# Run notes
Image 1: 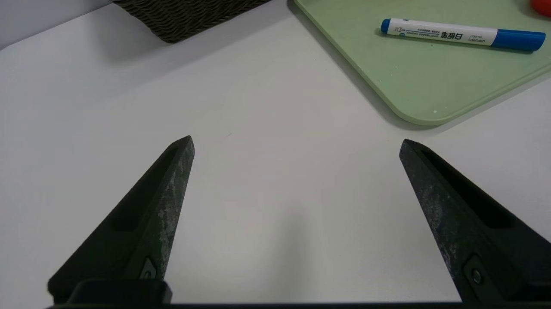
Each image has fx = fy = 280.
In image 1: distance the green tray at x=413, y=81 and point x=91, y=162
337 mm
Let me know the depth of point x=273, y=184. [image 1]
243 mm
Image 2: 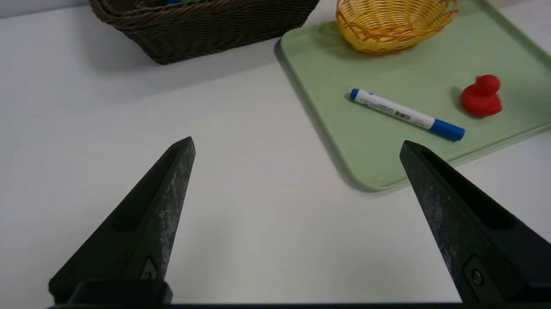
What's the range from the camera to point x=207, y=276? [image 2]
259 mm
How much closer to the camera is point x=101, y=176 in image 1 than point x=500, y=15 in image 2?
175 mm
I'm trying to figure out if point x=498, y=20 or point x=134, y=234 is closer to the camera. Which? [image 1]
Point x=134, y=234
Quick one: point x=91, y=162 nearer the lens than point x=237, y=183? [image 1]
Nope
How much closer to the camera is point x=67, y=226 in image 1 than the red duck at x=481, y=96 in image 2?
91 mm
